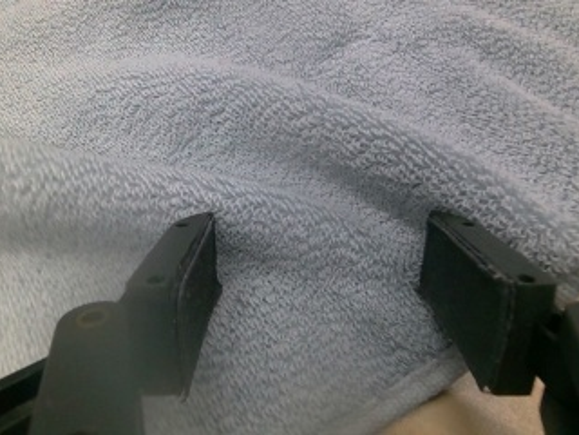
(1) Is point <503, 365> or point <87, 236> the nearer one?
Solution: Point <503, 365>
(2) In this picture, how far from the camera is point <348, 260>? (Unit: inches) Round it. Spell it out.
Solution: Four inches
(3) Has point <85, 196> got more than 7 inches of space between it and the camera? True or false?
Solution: False
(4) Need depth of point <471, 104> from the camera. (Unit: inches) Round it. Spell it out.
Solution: Five inches
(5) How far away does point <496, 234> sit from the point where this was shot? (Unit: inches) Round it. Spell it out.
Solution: Four inches
